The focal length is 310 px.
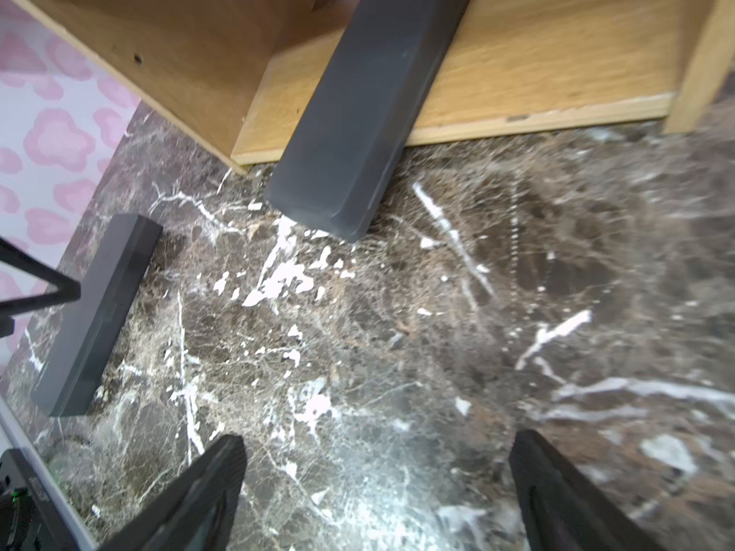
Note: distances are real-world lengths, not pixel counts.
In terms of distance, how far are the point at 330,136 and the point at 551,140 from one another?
0.123 m

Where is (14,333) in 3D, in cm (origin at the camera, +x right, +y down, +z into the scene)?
(-55.4, 8.5, 49.2)

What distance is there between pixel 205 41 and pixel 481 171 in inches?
9.75

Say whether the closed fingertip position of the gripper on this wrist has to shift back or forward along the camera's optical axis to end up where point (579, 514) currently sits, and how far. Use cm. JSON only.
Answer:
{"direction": "back", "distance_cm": 2.3}

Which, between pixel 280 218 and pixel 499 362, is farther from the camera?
pixel 280 218

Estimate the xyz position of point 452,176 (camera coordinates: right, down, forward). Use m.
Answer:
(0.052, -0.056, 0.189)

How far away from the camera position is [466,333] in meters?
0.155

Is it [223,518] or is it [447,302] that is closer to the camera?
[223,518]

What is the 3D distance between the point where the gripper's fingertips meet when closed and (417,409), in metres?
0.065

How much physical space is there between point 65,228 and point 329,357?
60.8 cm

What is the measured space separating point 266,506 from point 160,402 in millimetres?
139

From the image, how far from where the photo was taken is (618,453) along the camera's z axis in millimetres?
114

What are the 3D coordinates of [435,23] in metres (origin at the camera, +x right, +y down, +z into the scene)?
(0.039, -0.136, 0.179)

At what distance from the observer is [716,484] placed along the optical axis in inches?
3.96

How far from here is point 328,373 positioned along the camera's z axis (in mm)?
187

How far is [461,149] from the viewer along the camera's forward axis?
192 millimetres

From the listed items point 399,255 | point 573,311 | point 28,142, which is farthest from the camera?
point 28,142

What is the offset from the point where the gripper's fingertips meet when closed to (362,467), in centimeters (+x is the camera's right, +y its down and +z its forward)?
(-0.9, 4.1, 6.5)

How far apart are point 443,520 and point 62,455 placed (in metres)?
0.377

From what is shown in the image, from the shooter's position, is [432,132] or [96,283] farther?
[96,283]

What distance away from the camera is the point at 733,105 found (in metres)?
0.131

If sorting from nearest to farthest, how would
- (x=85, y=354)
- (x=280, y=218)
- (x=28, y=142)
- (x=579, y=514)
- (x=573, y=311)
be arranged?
(x=579, y=514), (x=573, y=311), (x=280, y=218), (x=85, y=354), (x=28, y=142)

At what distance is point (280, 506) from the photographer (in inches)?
6.88

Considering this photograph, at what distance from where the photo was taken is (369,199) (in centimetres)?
17.2

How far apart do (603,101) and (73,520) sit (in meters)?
0.460

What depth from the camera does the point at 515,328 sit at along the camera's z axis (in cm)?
14.5

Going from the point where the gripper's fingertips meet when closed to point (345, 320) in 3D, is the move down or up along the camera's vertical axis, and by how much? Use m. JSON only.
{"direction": "up", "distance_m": 0.025}
